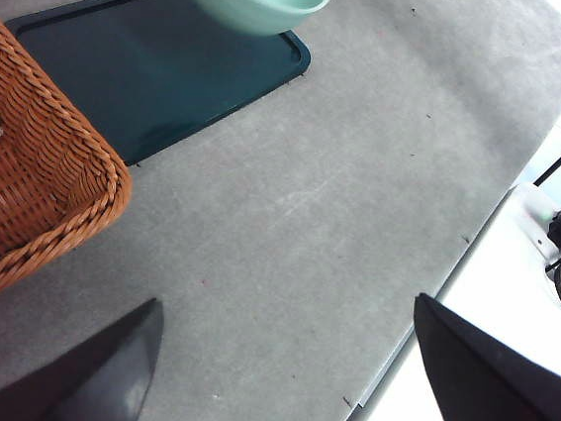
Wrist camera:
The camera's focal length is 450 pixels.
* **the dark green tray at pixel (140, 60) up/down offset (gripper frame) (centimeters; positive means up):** 5
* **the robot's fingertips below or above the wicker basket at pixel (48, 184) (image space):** below
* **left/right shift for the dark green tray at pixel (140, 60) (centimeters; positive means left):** 14
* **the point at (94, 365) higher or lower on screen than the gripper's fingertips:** lower
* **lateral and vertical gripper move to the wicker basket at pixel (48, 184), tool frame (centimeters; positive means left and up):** (17, -3)
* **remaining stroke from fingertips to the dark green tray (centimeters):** 33
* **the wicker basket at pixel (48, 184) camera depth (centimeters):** 32
